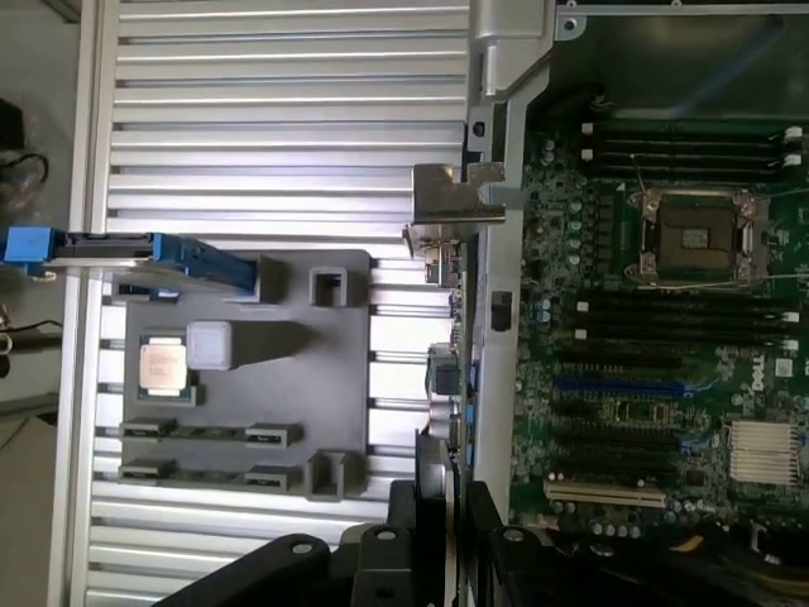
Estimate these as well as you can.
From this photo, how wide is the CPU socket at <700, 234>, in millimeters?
Close to 86mm.
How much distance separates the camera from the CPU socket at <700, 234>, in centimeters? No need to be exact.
37cm, roughly.
